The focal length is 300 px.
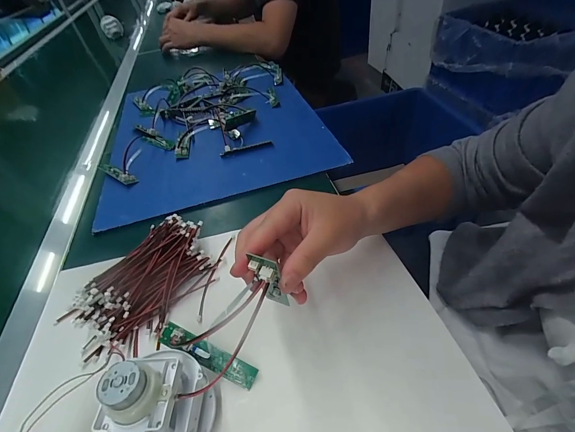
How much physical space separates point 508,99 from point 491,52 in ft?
0.660

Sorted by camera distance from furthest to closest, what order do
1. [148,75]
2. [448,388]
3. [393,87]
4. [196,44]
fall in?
[393,87] → [148,75] → [196,44] → [448,388]

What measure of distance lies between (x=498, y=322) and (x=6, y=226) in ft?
4.346

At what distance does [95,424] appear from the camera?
18.5 centimetres

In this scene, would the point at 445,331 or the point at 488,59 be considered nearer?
the point at 445,331

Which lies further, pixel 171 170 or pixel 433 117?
pixel 433 117

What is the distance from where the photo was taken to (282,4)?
28.71 inches

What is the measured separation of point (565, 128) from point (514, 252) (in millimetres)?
127

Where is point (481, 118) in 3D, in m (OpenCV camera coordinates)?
(0.823, -0.414, 1.295)

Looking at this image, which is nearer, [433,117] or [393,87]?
[433,117]

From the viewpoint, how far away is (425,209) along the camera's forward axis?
1.096 feet

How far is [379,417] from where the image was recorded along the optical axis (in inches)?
9.36

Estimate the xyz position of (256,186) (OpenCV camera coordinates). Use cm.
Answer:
(-4.3, -4.0, 41.9)

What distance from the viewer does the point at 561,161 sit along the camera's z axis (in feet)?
0.733

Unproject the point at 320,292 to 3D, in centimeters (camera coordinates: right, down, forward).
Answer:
(3.1, 7.4, 29.4)

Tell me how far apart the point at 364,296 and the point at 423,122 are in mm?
950

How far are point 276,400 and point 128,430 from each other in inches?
4.29

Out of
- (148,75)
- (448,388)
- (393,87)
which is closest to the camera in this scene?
(448,388)

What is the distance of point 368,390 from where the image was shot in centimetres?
25.0

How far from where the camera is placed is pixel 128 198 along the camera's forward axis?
43.3 centimetres

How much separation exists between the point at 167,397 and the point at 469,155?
36.8 centimetres

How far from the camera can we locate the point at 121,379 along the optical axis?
0.179 meters

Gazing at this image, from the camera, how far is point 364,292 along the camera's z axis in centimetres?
29.7
